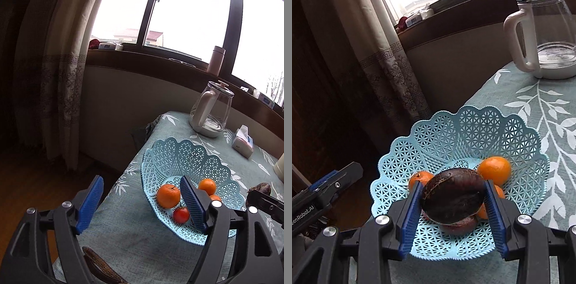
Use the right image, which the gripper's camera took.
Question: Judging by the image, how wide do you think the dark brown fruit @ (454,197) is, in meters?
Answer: 0.040 m

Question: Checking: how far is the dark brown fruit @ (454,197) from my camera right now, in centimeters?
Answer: 10.0 cm

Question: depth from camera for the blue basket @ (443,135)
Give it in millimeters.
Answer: 292 mm

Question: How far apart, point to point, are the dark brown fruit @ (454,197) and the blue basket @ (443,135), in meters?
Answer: 0.196 m

